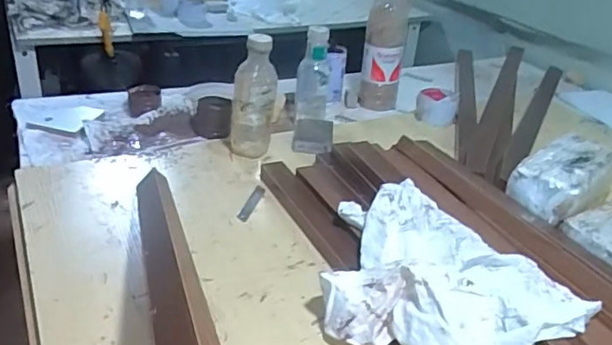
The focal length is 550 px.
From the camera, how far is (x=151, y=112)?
1076mm

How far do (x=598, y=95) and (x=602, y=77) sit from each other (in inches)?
4.48

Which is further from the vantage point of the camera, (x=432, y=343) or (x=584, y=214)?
(x=584, y=214)

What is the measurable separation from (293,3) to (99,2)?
26.91 inches

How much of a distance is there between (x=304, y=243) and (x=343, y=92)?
584 millimetres

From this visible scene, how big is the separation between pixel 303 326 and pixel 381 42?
78.4 cm

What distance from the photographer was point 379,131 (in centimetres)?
116.1

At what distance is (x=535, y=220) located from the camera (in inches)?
31.20

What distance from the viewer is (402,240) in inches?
26.97

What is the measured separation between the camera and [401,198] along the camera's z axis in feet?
2.426

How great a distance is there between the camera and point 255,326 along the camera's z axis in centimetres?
63.0

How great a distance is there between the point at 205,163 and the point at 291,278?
0.314 metres

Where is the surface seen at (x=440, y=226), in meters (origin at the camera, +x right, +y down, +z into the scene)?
(0.171, 0.068, 0.697)

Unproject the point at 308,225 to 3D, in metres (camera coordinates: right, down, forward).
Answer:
(0.003, 0.077, 0.807)

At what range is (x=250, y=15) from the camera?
5.930 feet

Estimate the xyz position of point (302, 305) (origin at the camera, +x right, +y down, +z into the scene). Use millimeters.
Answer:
(-4, 162, 671)

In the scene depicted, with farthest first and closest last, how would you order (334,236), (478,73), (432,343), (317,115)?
1. (478,73)
2. (317,115)
3. (334,236)
4. (432,343)

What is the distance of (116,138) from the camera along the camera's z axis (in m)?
1.006

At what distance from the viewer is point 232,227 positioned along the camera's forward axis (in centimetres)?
79.4

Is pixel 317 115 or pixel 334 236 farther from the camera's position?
pixel 317 115

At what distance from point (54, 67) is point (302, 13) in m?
0.840

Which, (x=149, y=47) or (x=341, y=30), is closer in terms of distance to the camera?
(x=149, y=47)

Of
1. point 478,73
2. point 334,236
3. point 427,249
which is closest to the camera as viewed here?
point 427,249
